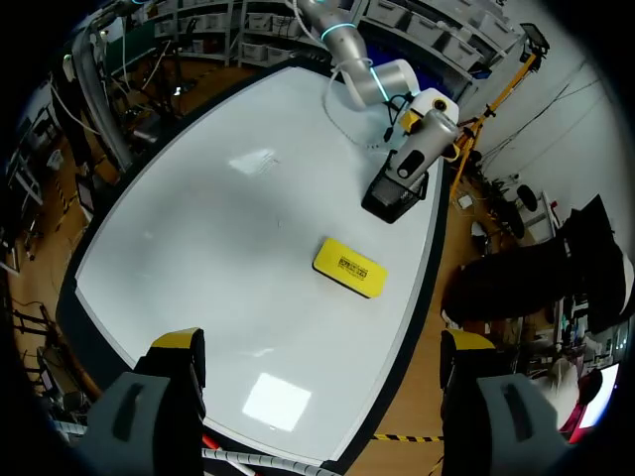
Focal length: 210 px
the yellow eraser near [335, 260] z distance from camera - 0.302 m
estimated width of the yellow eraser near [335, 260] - 0.051 m
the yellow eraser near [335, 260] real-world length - 0.107 m
